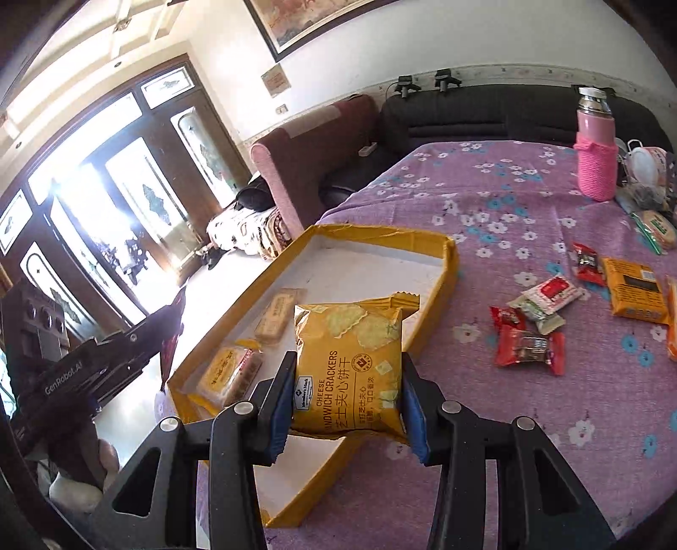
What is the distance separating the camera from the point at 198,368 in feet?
0.945

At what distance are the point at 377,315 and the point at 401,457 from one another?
0.130 metres

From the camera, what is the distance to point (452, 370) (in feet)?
0.666

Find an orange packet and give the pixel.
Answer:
[634, 292]

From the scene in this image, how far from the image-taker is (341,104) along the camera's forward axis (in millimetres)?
1379

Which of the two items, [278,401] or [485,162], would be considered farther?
[485,162]

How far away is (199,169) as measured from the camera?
8.386 ft

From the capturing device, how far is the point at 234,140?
9.072ft

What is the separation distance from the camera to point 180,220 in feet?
8.445

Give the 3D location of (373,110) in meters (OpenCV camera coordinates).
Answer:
(0.207, -1.306, 1.546)

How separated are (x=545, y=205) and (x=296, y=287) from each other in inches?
15.32

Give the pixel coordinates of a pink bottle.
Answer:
(596,148)

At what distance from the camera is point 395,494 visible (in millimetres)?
145

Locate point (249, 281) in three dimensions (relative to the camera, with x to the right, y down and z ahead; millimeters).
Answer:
(-790, -82, 2059)

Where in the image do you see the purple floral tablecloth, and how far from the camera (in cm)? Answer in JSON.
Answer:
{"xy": [507, 203], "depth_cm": 31.0}

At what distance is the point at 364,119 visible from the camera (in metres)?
1.508

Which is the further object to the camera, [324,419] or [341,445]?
[341,445]

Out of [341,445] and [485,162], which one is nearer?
[341,445]

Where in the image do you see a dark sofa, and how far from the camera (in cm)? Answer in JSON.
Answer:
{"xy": [486, 114], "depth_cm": 99.9}

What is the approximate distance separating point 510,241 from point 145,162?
3.321 meters

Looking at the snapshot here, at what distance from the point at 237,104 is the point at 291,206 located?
2185 millimetres
